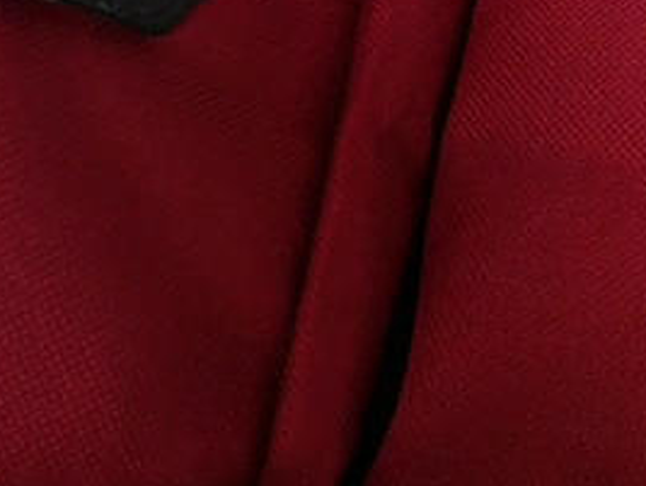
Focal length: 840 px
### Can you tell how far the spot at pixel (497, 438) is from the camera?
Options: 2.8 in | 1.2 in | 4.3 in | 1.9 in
4.3 in

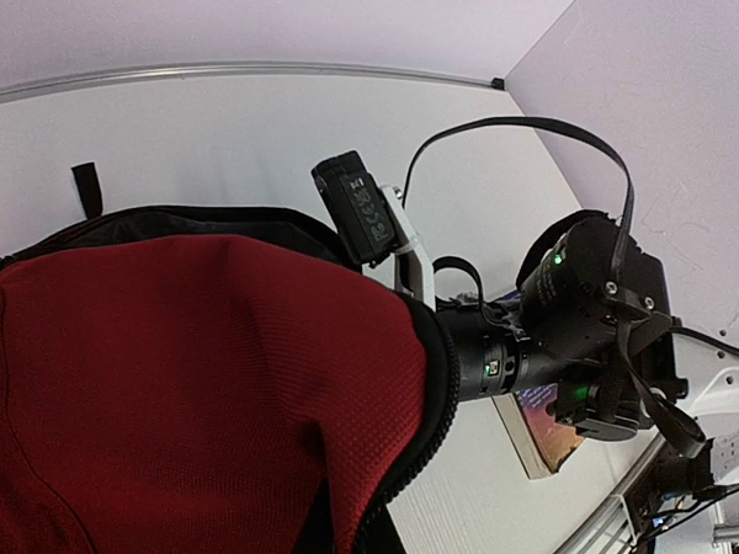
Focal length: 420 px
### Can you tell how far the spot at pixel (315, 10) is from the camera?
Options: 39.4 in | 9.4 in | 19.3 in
19.3 in

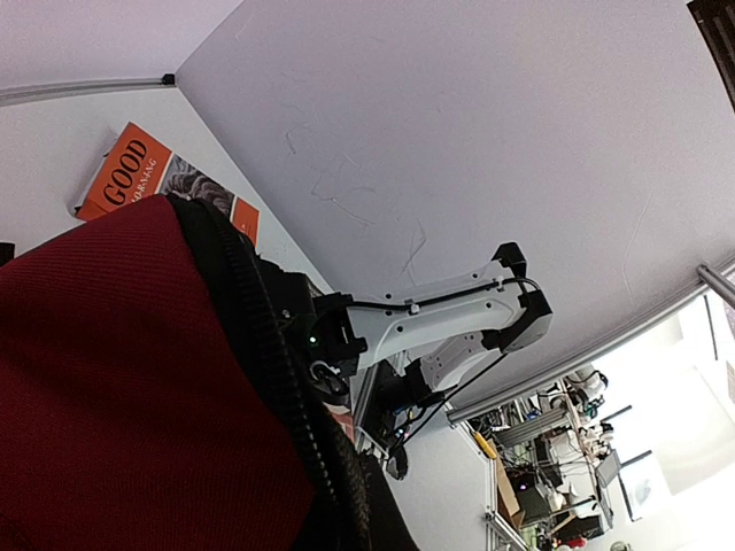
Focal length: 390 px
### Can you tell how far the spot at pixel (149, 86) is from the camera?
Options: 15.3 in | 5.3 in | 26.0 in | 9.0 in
26.0 in

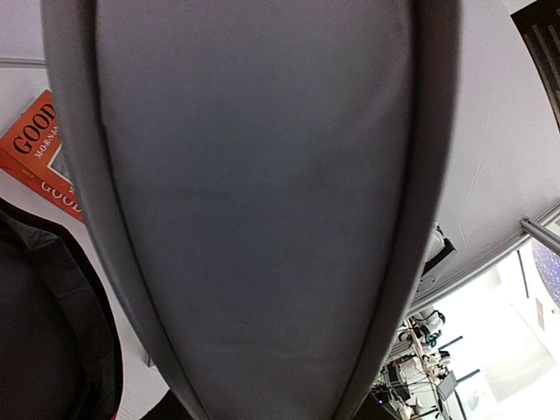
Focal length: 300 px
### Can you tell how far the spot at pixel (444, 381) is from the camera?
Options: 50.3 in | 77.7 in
77.7 in

